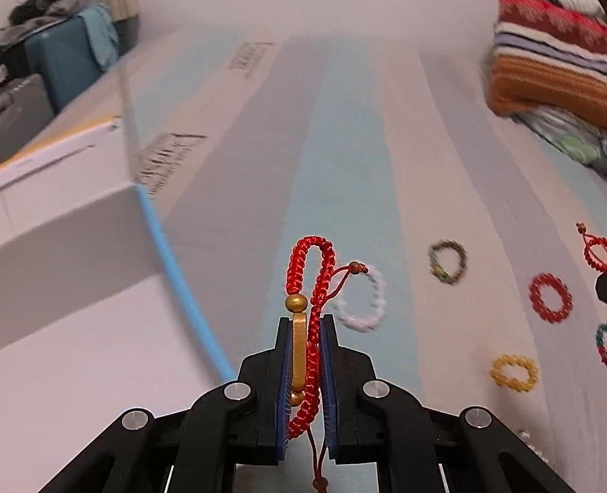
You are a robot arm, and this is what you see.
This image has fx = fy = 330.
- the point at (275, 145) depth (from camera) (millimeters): 533
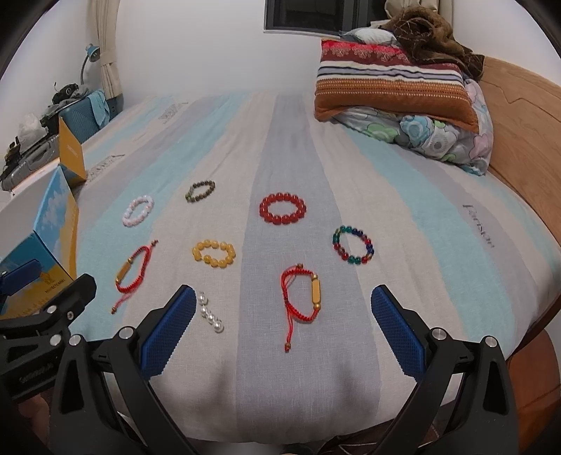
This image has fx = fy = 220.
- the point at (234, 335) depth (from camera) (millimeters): 195
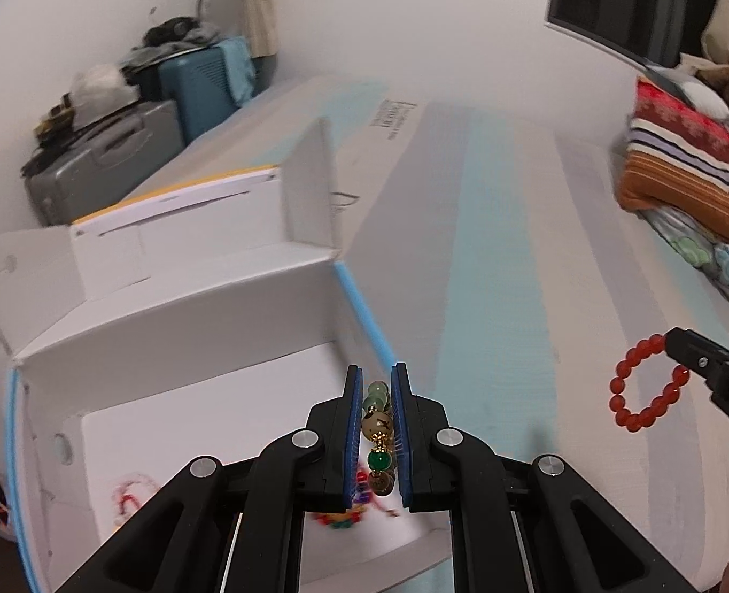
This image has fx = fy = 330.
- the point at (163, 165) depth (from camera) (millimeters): 737
